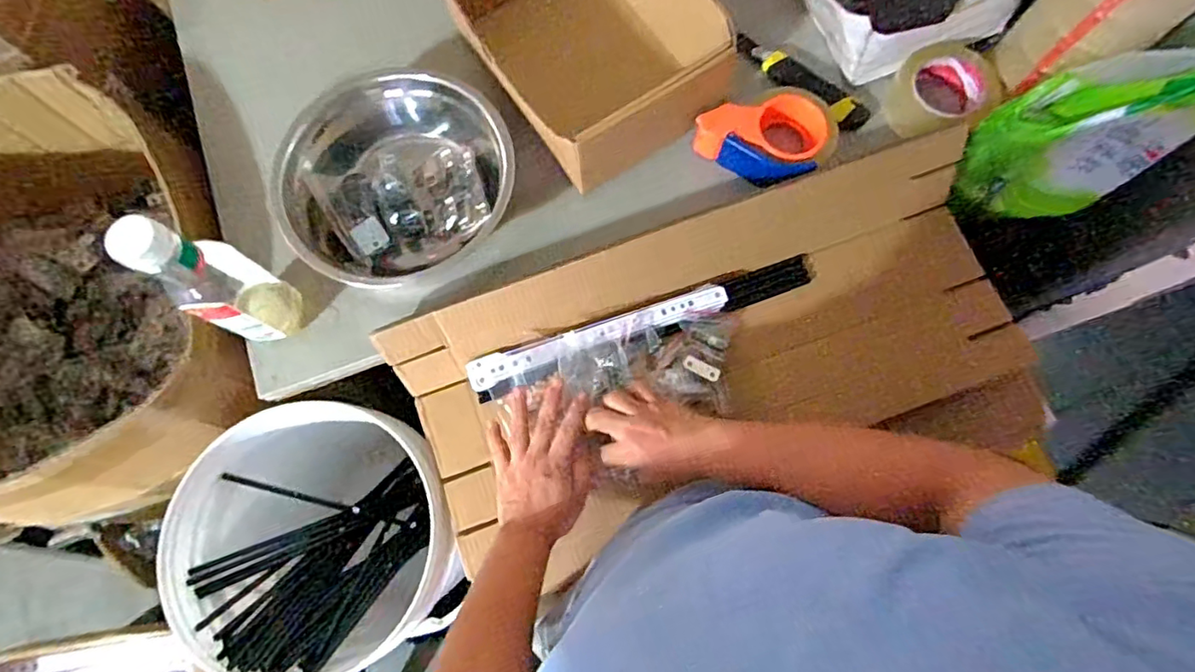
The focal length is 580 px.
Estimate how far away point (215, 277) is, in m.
0.515
